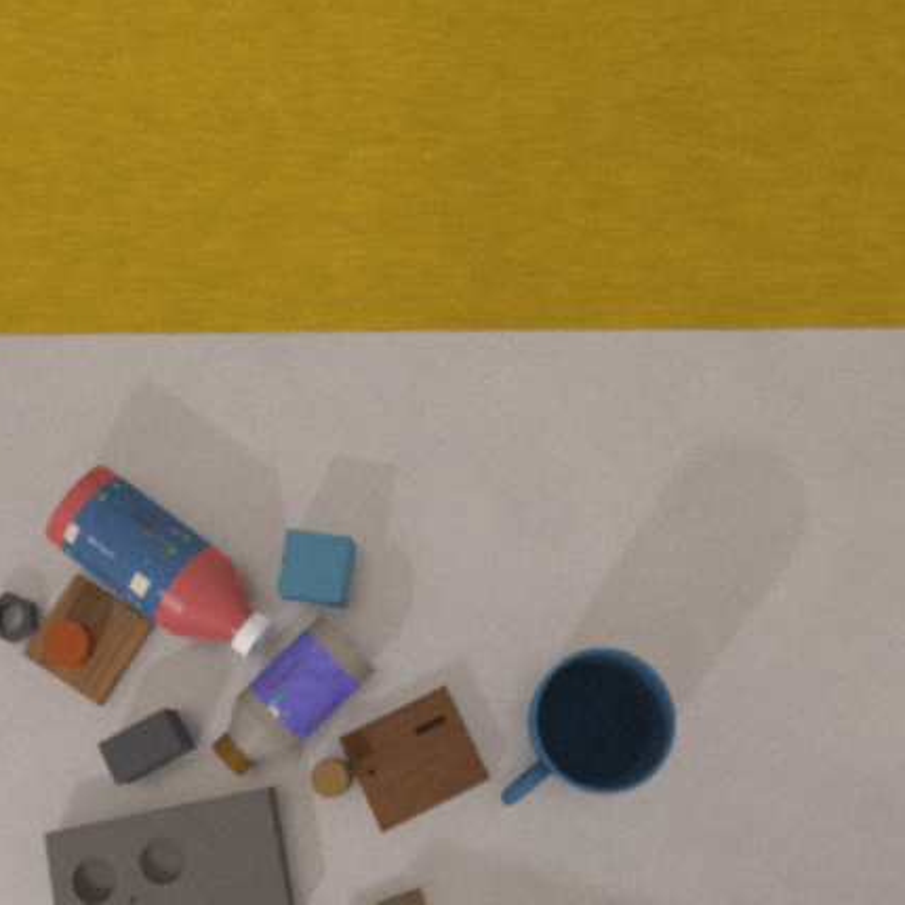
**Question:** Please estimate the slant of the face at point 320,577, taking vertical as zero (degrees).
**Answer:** 90

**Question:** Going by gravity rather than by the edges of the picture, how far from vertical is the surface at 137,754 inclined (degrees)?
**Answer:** 89

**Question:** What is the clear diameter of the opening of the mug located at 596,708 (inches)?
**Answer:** 3

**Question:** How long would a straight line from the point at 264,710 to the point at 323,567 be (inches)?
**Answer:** 4

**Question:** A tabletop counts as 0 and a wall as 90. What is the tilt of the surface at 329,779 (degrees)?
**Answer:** 0

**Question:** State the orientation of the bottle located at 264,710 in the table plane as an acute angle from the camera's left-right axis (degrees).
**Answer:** 44

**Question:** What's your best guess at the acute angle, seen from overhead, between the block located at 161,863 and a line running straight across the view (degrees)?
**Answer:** 12

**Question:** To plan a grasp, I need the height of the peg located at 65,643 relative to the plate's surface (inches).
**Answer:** 1

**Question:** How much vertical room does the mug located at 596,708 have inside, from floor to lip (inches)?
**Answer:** 5

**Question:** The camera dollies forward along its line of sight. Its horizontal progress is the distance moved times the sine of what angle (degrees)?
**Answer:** 11

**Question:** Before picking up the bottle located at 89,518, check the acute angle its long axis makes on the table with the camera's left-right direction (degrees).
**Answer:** 36

